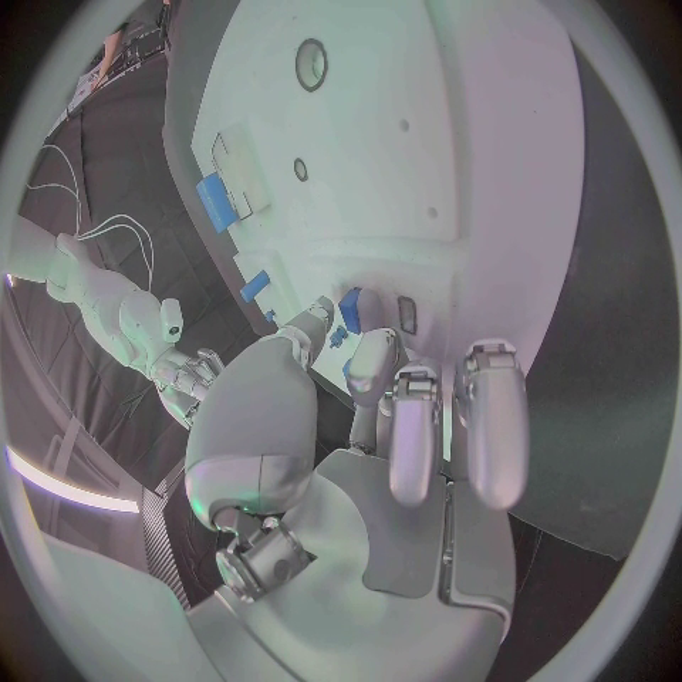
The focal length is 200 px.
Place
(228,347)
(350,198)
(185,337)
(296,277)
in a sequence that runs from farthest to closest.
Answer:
(228,347) → (185,337) → (296,277) → (350,198)

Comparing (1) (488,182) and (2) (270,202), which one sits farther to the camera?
(2) (270,202)

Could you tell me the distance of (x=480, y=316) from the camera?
87 mm

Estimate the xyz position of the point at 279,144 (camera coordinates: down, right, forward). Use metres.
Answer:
(-0.110, -0.045, 0.101)

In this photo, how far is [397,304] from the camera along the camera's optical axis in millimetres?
117

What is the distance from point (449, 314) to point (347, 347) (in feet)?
0.452

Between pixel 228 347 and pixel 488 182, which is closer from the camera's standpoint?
pixel 488 182

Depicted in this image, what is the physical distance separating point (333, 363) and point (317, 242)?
0.544ft

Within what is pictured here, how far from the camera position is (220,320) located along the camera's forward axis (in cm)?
105.1

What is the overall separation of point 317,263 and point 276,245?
0.067m

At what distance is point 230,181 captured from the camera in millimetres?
142

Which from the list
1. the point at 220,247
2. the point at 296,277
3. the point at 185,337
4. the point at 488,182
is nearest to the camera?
the point at 488,182

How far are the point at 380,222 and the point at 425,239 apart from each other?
0.025 meters

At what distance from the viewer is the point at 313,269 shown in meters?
0.170

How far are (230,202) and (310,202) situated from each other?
13.7 cm

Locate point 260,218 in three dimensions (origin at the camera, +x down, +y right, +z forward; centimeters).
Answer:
(-11.0, -9.1, 18.1)

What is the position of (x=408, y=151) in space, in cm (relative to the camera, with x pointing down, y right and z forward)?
(-6.2, 2.6, 6.0)

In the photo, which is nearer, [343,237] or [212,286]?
[343,237]

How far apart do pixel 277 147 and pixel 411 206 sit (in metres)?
0.102

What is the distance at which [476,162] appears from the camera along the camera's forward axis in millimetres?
51

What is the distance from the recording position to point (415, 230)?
8.0cm

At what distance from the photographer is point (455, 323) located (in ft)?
0.333

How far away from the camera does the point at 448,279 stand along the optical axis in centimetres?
8.5
